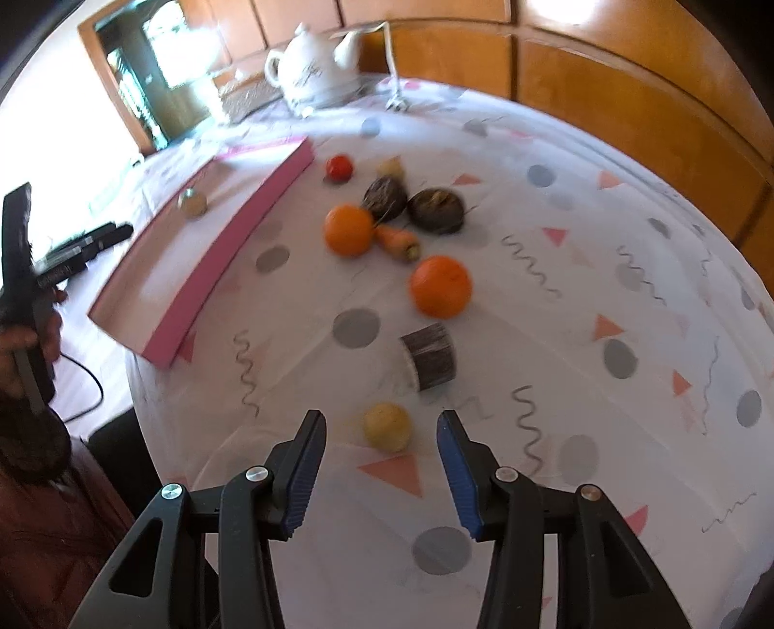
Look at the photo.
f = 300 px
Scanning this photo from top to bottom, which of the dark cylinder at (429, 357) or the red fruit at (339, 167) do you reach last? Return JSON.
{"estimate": "the dark cylinder"}
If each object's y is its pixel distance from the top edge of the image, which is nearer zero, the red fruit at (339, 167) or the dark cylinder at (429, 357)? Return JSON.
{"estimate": "the red fruit"}
